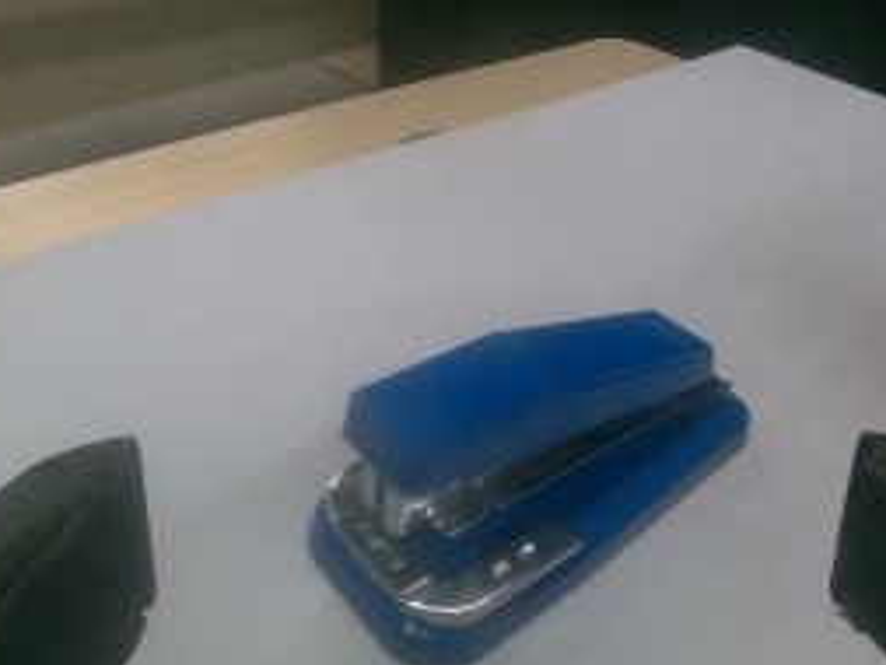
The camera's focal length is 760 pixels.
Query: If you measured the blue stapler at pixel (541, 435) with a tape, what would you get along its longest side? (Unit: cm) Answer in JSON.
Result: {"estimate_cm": 11.6}
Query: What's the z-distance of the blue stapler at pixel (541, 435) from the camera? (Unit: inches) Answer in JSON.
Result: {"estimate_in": 6.8}
